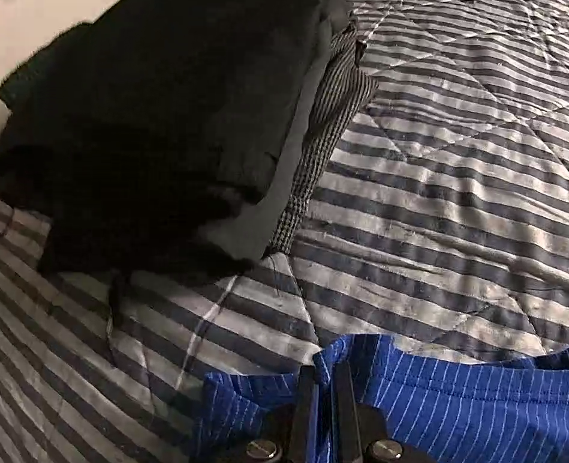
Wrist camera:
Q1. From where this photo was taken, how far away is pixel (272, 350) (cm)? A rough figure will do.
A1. approximately 19 centimeters

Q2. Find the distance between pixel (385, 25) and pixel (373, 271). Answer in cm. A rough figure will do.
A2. approximately 28 centimeters

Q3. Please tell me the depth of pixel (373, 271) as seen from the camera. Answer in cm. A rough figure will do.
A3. approximately 20 centimeters

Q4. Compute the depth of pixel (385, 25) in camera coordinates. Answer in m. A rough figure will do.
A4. approximately 0.34 meters

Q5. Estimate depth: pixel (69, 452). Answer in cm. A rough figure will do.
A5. approximately 18 centimeters

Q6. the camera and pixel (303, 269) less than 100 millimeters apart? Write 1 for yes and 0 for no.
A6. 0

